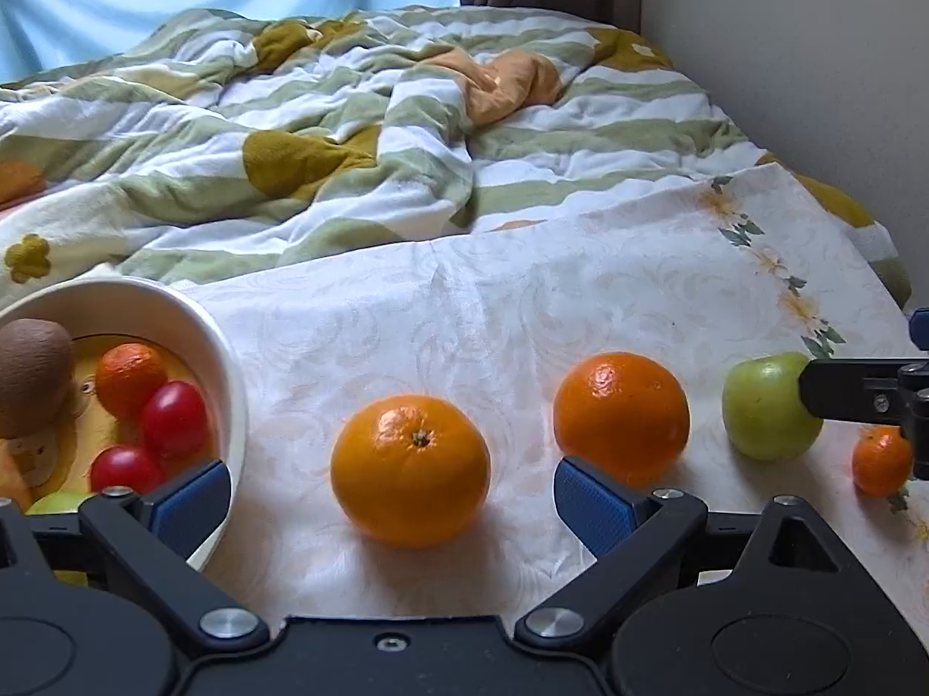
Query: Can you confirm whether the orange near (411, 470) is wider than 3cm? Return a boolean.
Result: true
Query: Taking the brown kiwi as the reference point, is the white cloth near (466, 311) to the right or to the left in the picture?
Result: right
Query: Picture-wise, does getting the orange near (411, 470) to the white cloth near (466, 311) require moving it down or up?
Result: up
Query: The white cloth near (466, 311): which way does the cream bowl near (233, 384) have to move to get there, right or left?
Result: right
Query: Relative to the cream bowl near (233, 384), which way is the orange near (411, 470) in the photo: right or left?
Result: right
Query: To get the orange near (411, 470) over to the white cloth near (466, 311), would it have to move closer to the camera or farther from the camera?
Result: farther
